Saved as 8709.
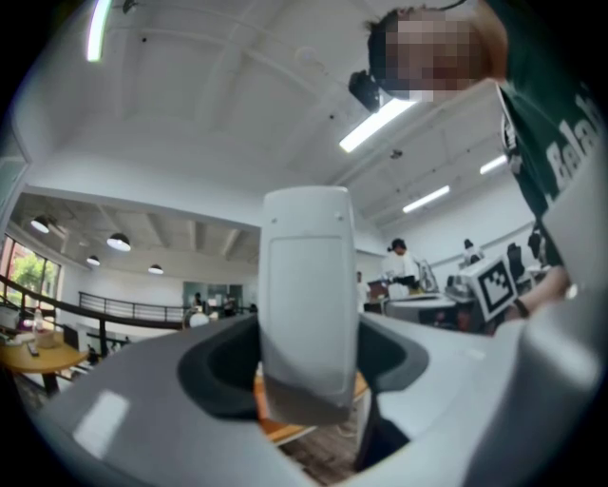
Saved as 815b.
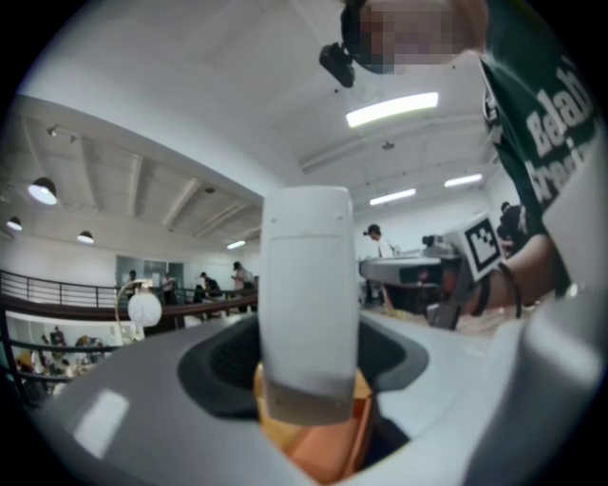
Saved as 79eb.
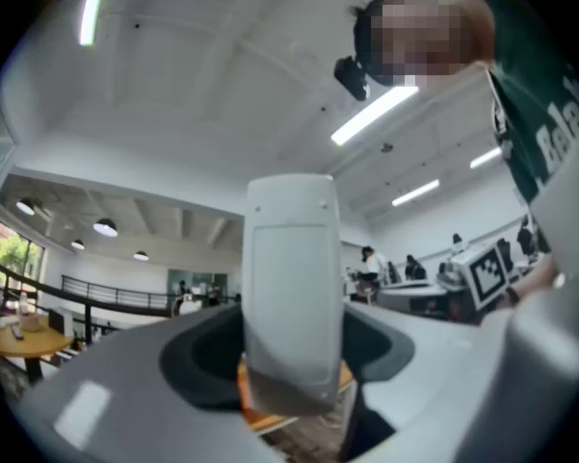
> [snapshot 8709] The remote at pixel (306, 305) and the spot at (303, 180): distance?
3.004 m
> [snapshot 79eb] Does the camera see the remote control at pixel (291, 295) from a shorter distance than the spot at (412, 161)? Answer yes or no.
yes
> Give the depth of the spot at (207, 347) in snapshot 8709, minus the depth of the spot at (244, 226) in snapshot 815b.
-5.042 m
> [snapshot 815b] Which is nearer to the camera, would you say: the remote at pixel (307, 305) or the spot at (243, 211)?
the remote at pixel (307, 305)
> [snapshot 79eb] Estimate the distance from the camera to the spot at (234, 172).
1.943 m
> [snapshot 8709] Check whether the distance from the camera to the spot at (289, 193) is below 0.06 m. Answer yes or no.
no
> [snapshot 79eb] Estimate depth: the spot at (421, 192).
2.683 m
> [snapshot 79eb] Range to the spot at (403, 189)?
3.294 m
